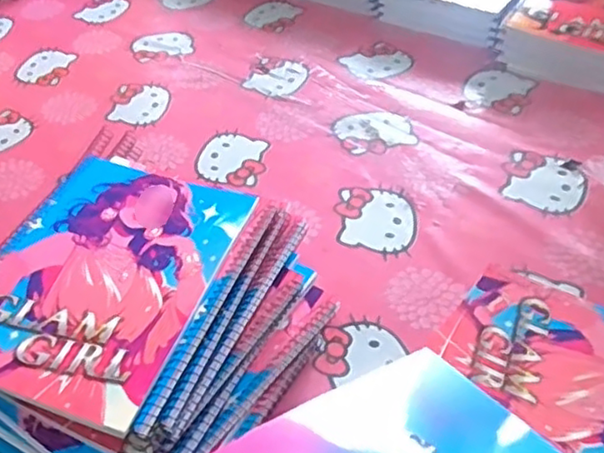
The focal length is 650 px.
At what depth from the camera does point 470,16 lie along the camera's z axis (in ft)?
2.651

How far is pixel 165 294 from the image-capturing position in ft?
1.353

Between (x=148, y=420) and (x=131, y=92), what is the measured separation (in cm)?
50.0

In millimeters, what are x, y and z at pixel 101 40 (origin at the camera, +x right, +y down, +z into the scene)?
(-276, -255, 851)

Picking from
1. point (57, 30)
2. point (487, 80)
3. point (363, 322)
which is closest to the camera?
point (363, 322)

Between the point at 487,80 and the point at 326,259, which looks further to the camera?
the point at 487,80

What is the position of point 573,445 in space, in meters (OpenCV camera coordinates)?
(0.171, 0.139, 0.448)

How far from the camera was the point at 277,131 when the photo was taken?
0.706 metres

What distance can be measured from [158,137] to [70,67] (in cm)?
21.3

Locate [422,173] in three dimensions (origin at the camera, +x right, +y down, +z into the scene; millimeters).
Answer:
(115, -53, 653)

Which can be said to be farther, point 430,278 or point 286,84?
point 286,84

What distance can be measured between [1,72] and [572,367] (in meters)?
0.711

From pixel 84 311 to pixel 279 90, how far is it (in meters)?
0.434

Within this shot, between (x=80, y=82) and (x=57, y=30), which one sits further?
(x=57, y=30)

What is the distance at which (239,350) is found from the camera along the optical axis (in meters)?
0.431

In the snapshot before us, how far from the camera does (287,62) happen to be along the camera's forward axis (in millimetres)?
802

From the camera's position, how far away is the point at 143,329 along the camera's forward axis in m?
0.393

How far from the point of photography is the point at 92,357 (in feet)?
1.238

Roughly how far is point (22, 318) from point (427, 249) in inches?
13.48

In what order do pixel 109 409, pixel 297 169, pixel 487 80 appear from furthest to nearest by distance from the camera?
pixel 487 80 → pixel 297 169 → pixel 109 409

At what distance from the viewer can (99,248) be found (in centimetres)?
43.9

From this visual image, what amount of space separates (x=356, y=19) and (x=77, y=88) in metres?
0.377

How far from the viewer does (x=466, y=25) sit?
80.9 centimetres
